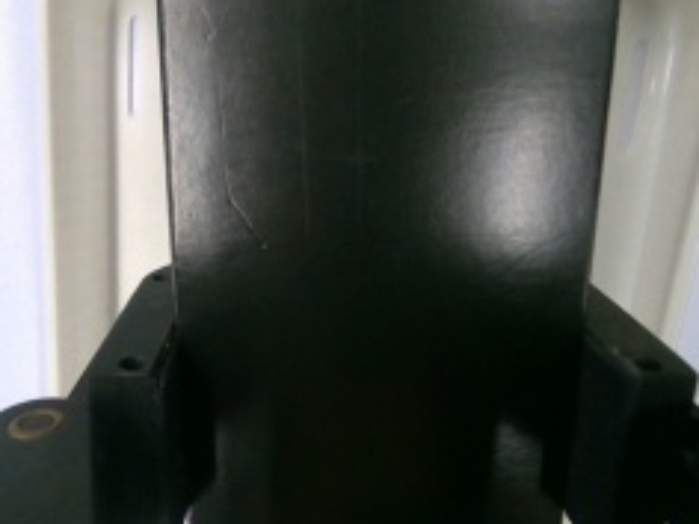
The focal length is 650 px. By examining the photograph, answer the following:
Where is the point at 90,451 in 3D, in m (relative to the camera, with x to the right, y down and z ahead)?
(-0.026, 0.019, 0.062)

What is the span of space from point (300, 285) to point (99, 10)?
189 mm

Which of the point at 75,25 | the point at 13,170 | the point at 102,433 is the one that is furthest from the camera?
the point at 13,170

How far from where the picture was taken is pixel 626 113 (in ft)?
0.72

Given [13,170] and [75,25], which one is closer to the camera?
[75,25]

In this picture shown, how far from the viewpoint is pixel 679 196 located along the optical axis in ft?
0.71

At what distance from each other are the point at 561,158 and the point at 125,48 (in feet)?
0.65

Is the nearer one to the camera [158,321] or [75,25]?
[158,321]

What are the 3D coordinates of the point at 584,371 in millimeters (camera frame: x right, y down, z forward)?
(29, 14, 83)

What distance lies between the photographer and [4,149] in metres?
0.24

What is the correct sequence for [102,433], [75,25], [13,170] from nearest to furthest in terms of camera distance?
[102,433] < [75,25] < [13,170]

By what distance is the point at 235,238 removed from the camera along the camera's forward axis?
0.08 meters

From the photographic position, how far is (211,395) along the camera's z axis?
0.08 meters

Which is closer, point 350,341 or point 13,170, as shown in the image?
point 350,341

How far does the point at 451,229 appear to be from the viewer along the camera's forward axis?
0.255 ft

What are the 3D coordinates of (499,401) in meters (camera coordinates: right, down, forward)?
(0.019, 0.017, 0.082)

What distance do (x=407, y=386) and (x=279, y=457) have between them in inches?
0.74

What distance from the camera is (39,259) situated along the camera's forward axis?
0.828 ft

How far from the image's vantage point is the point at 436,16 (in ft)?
0.24

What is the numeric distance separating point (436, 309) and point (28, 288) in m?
0.23

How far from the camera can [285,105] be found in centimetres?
7.3

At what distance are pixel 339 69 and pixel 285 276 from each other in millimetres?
25
